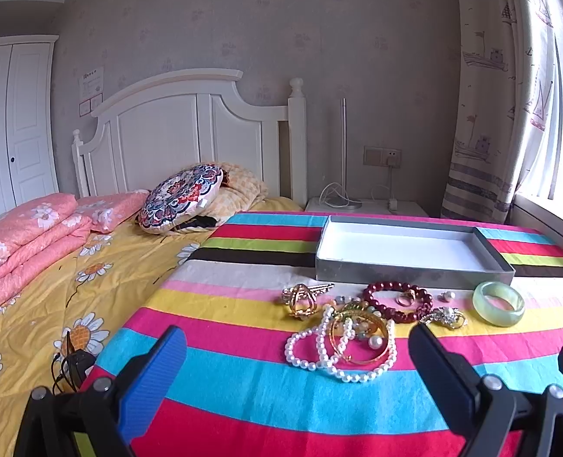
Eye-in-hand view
The surface at (333, 208) has a depth from the camera of 109.7 centimetres.
The picture puts the surface at (238, 370) at a depth of 21.7 centimetres.
Relative to the camera, the surface at (228, 227) sits at a depth of 55.1 centimetres.
